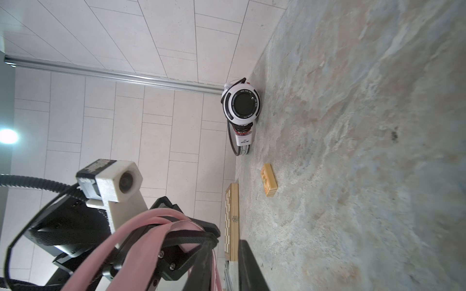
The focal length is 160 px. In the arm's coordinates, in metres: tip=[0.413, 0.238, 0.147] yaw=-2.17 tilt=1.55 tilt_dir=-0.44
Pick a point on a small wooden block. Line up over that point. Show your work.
Small wooden block: at (270, 187)
Where the gripper would land: (410, 265)
Error right in the image ≈ -0.108 m
Error up in the image ≈ 0.166 m
Image right, in the arm's axes = (cos(yaw), sin(yaw)) = (cos(-2.17), sin(-2.17)) = (-0.564, -0.826)
Image up, in the arm's axes = (-sin(yaw), cos(yaw)) = (0.826, -0.564)
Move = error right × image right + error up × image up = -0.108 × (-0.564, -0.826) + 0.166 × (0.826, -0.564) = (0.198, -0.004) m
Goal = tip + move = (0.413, 0.238) + (0.198, -0.004) = (0.611, 0.234) m
Length of the move = √(0.198² + (-0.004)²) = 0.198 m
Lined up before moving (within 0.02 m)? 0.198 ≥ 0.02, so no
